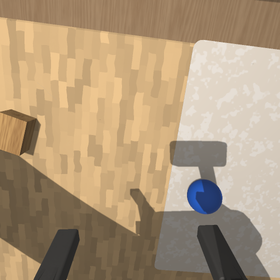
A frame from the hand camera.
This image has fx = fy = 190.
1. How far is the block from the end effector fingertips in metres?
0.169 meters.
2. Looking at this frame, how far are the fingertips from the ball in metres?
0.123 meters.
